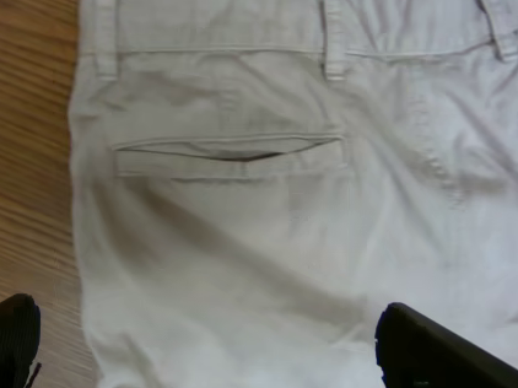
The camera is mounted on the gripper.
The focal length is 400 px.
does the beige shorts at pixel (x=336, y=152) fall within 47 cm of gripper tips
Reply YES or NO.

YES

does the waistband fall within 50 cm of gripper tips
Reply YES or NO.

YES

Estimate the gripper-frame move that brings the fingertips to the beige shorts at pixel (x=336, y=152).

8.4 cm right, then 3.1 cm down, then 17.6 cm forward

